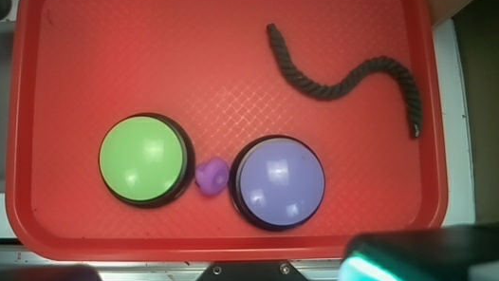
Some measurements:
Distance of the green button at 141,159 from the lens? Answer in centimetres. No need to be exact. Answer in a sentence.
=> The camera sees the green button at 141,159 at a depth of 29cm.
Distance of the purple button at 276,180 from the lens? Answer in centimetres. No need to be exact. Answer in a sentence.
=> The camera sees the purple button at 276,180 at a depth of 28cm.
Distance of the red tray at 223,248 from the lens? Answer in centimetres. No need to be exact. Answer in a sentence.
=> The camera sees the red tray at 223,248 at a depth of 31cm.
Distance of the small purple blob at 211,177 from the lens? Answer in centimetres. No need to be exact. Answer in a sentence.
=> The camera sees the small purple blob at 211,177 at a depth of 31cm.
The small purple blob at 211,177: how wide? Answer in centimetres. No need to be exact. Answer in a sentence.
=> Measured across, the small purple blob at 211,177 comes to 3cm.
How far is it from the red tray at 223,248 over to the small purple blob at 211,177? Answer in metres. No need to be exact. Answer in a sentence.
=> The direct distance between the red tray at 223,248 and the small purple blob at 211,177 works out to 0.07m.
